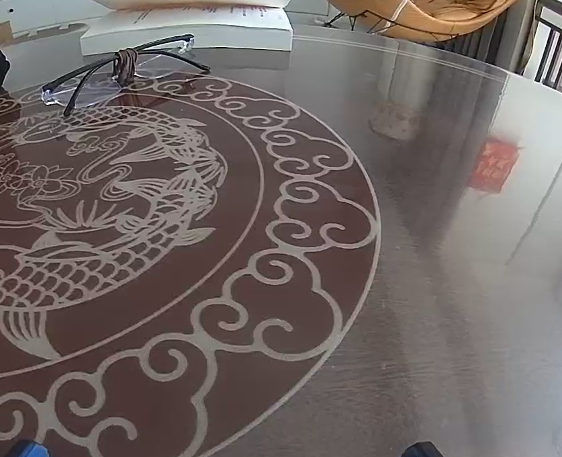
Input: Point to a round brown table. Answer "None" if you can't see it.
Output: (449, 281)
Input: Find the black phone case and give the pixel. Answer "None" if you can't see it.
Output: None
